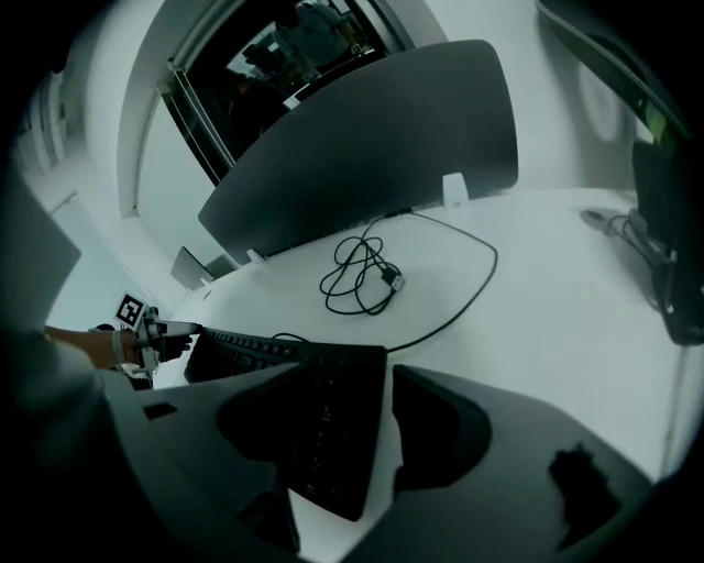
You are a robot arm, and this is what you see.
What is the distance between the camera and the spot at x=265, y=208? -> ~35 centimeters.
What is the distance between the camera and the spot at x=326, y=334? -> ~19 centimeters.
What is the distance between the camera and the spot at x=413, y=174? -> ~24 centimeters.
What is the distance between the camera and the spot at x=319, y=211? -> ~33 centimeters.
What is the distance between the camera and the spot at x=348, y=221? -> ~34 centimeters.
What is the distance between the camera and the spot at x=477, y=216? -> ~21 centimeters.
